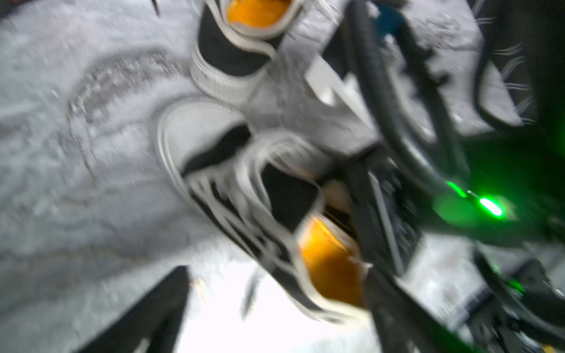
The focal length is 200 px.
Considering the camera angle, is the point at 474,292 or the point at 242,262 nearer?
the point at 242,262

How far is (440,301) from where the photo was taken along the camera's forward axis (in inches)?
10.48

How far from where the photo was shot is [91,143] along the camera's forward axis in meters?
0.182

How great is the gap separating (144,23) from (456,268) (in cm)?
50.4

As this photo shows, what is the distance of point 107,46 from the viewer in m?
0.203

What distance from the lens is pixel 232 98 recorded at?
0.690ft

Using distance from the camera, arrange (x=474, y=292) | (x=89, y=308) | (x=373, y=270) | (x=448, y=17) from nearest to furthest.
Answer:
(x=373, y=270) < (x=89, y=308) < (x=474, y=292) < (x=448, y=17)

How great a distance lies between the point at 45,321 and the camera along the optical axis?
152mm

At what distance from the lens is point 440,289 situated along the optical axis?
271mm

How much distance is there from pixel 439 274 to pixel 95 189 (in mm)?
419

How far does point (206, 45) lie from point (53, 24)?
0.519 ft

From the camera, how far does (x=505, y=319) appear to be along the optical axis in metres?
0.289

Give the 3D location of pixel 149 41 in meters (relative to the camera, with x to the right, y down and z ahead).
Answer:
(-0.142, -0.130, 0.217)

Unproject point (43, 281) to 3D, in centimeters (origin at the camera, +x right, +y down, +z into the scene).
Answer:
(-18.5, 8.5, 15.6)

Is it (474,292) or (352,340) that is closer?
(352,340)

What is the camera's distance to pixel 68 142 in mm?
177

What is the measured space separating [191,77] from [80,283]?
0.672ft

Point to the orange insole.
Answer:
(330, 260)
